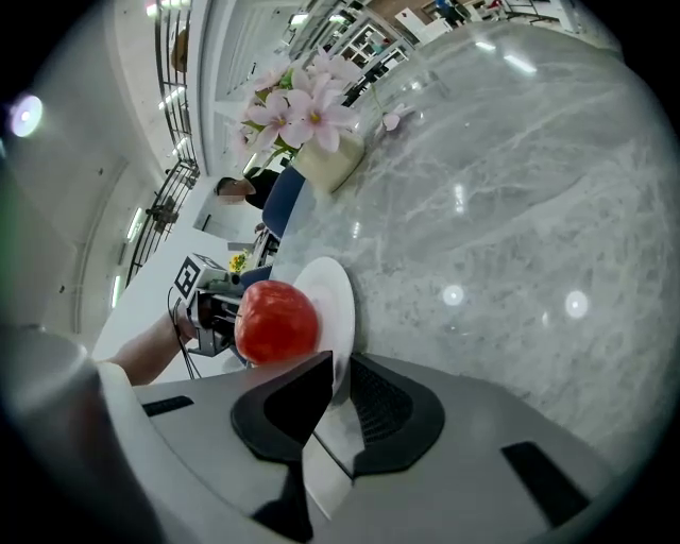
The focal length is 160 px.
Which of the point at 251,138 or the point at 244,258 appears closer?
the point at 251,138

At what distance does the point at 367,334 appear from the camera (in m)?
0.108

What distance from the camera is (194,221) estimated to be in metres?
3.086

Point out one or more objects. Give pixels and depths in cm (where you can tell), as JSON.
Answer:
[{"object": "pink flowers", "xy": [298, 107]}, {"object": "apple", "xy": [277, 323], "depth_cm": 12.4}]

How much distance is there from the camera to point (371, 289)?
11.7 cm

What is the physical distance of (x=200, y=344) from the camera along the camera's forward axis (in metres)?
0.196

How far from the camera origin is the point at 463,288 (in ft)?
0.217

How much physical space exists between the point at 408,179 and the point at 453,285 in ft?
0.314

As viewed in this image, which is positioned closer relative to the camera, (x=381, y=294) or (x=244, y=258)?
(x=381, y=294)

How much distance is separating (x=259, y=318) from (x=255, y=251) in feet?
4.082

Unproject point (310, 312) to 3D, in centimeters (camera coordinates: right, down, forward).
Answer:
(-2.9, 3.5, 14.7)

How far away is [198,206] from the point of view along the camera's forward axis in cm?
309.0

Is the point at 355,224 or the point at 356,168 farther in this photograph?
the point at 356,168

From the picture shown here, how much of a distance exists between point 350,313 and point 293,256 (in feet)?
0.760

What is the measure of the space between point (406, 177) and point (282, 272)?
1.032ft

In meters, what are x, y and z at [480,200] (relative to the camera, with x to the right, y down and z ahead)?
(0.075, -0.041, 0.066)

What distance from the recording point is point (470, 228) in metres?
0.069

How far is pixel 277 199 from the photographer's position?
0.578m
